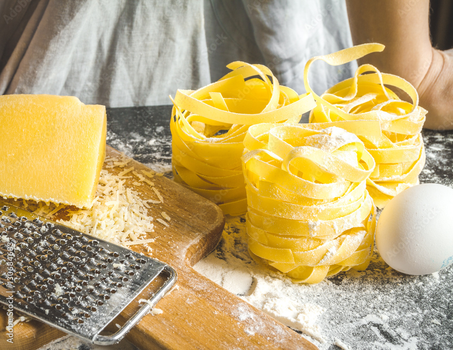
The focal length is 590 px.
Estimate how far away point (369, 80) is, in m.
0.389
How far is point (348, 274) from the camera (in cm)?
32.3
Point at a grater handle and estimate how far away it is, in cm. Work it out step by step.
Location: (139, 313)
Edge pixels: (98, 344), (177, 274)
Span in pixels = sqrt((177 - 98)**2 + (344 - 274)**2) = 106 px
True span ~ 5.0 cm
Depth = focal length * true span / span in pixels = 590 * 5.0 / 106 = 27.8 cm
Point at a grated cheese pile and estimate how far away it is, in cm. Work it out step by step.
Location: (114, 213)
Edge pixels: (58, 220), (152, 218)
Span in pixels = sqrt((152 - 58)**2 + (220 - 218)**2) = 94 px
True span ~ 5.5 cm
Depth = focal length * true span / span in pixels = 590 * 5.5 / 94 = 34.5 cm
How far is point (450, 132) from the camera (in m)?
0.471
